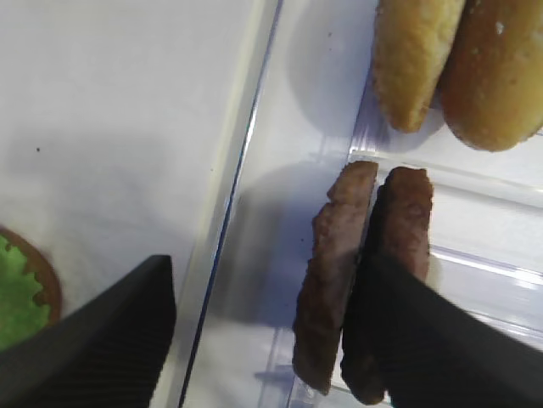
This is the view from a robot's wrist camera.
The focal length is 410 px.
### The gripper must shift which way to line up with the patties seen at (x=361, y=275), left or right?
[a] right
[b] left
[a]

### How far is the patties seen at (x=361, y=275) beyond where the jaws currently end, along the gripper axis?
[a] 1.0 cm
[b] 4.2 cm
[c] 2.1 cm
[a]

